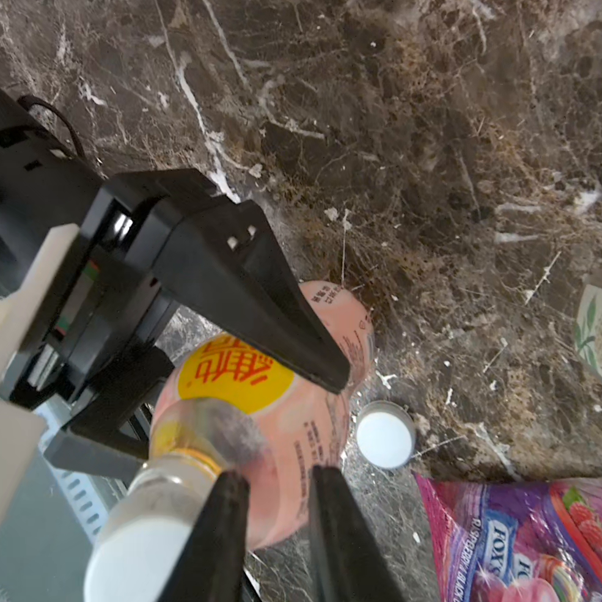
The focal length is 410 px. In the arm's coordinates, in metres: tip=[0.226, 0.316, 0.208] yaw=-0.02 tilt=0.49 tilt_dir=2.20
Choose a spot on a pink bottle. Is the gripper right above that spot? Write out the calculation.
Pink bottle: pixel (241, 415)
Where the gripper would land: (316, 420)
Gap right in the image ≈ -0.020 m
Gap up in the image ≈ 0.004 m
Image right, in the arm's axes = (cos(yaw), sin(yaw)) = (cos(-0.02), sin(-0.02)) = (1.000, -0.020)
Image up, in the arm's axes = (-sin(yaw), cos(yaw)) = (0.020, 1.000)
Move = gap right × image right + gap up × image up = -0.020 × (1.000, -0.020) + 0.004 × (0.020, 1.000) = (-0.020, 0.004) m
New position = tip + move = (0.226, 0.316) + (-0.020, 0.004) = (0.206, 0.320) m
Length of the move = √((-0.020)² + 0.004²) = 0.02040 m
Lined up (within 0.02 m)? 0.02040 ≥ 0.02, so no
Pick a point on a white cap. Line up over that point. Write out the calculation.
White cap: pixel (384, 433)
Where the gripper would land: (316, 420)
Gap right in the image ≈ 0.012 m
Gap up in the image ≈ -0.074 m
Image right, in the arm's axes = (cos(yaw), sin(yaw)) = (cos(-0.02), sin(-0.02)) = (1.000, -0.020)
Image up, in the arm's axes = (-sin(yaw), cos(yaw)) = (0.020, 1.000)
Move = gap right × image right + gap up × image up = 0.012 × (1.000, -0.020) + (-0.074) × (0.020, 1.000) = (0.011, -0.074) m
New position = tip + move = (0.226, 0.316) + (0.011, -0.074) = (0.237, 0.242) m
Length of the move = √(0.011² + (-0.074)²) = 0.075 m
Lined up to begin with (within 0.02 m)? 0.075 ≥ 0.02, so no
